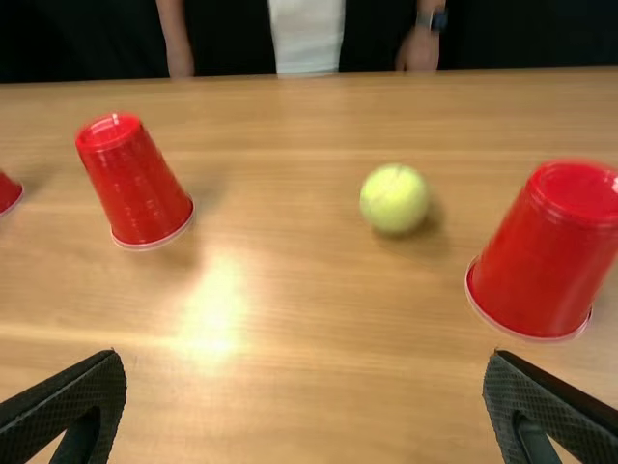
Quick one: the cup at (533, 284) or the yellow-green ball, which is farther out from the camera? yellow-green ball
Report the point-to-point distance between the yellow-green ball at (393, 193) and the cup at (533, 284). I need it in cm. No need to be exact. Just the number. 13
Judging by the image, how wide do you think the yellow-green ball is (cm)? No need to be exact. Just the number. 6
